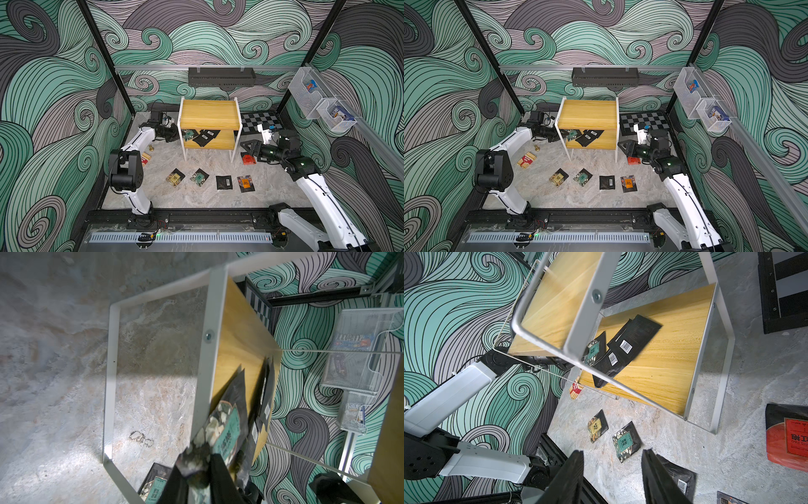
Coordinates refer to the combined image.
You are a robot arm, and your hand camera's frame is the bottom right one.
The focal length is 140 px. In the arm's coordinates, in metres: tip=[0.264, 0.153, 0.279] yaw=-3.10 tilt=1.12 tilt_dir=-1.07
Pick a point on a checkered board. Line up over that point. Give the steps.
Checkered board: at (771, 300)
Where the gripper would land: (706, 456)
Gap right in the image ≈ 0.174 m
Gap up in the image ≈ 0.237 m
Image right, in the arm's axes = (cos(yaw), sin(yaw)) = (cos(-3.10), sin(-3.10)) = (-0.999, -0.042)
Image up, in the arm's axes = (-sin(yaw), cos(yaw)) = (0.042, -0.999)
Move = gap right · image right + gap up · image up = 0.174 · (-0.999, -0.042) + 0.237 · (0.042, -0.999) = (-0.164, -0.244) m
Goal = tip + move = (0.264, 0.153) + (-0.164, -0.244) = (0.100, -0.091) m
Length of the move = √((-0.164)² + (-0.244)²) = 0.294 m
Lined up before the move (within 0.02 m)? 0.294 ≥ 0.02, so no
